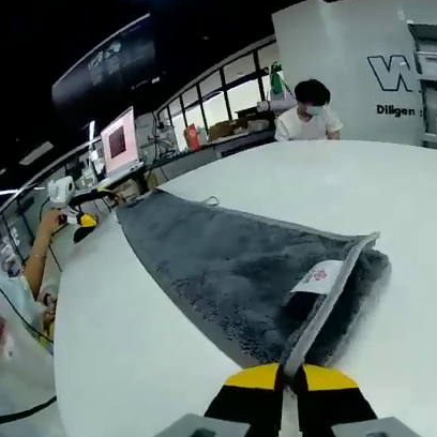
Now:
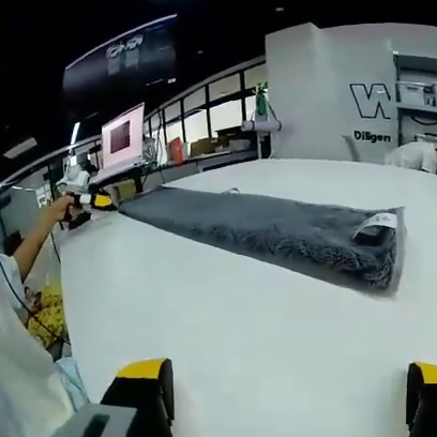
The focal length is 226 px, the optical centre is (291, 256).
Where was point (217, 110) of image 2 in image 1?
[236, 91]
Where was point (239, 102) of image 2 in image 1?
[256, 81]
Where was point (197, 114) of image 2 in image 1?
[215, 96]
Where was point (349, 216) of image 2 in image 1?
[311, 250]
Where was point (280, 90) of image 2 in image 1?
[294, 68]
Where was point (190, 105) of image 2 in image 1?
[206, 89]
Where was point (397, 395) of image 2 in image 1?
out of view
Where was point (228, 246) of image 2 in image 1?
[169, 293]
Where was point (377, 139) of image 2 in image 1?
[401, 113]
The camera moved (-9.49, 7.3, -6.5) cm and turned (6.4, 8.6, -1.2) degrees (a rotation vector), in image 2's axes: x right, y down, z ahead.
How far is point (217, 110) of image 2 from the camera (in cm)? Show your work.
Match in image 1: (236, 91)
Lens distortion: too large to triangulate
Estimated depth ≈ 362.9 cm
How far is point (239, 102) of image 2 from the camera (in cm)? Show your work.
Match in image 1: (256, 81)
Lens distortion: too large to triangulate
Estimated depth ≈ 332.1 cm
